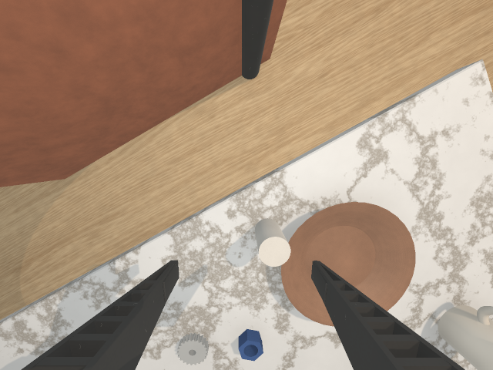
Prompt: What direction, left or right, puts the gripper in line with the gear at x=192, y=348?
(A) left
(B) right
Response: (A)

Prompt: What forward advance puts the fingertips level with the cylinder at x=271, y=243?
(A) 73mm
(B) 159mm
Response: (A)

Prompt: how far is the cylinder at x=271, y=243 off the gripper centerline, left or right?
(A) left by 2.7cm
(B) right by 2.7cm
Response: (B)

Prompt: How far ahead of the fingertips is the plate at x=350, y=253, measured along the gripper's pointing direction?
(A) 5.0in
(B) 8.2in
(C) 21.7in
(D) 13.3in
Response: (A)

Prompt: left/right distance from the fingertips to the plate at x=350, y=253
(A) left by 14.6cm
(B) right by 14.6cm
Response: (B)

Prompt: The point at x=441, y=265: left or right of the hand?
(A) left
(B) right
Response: (B)

